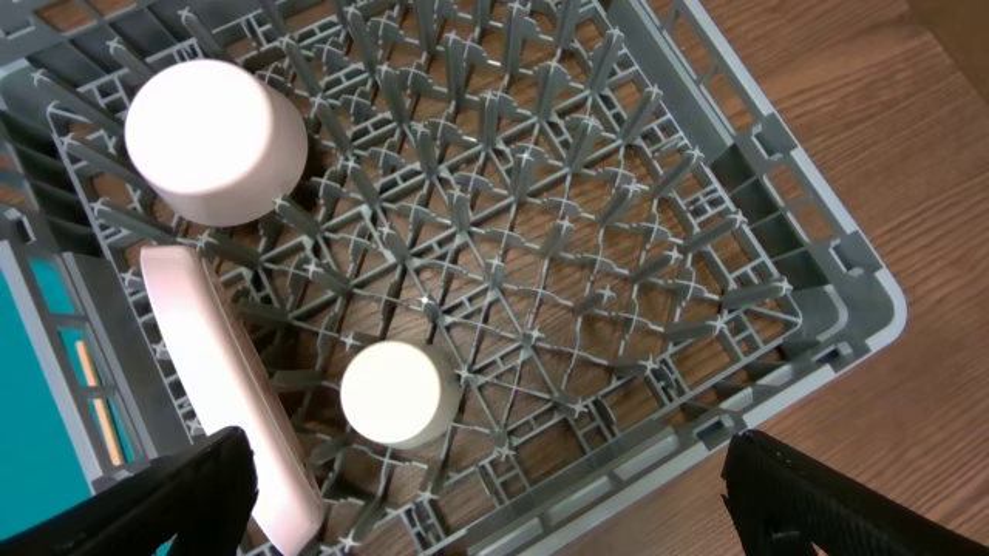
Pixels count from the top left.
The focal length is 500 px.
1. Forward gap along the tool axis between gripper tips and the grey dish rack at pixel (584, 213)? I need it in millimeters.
320 mm
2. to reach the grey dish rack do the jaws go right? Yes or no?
yes
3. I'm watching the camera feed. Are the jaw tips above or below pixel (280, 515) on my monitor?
above
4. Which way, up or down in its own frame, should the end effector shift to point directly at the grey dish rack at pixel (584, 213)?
down
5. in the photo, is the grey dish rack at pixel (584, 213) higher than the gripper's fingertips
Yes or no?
yes
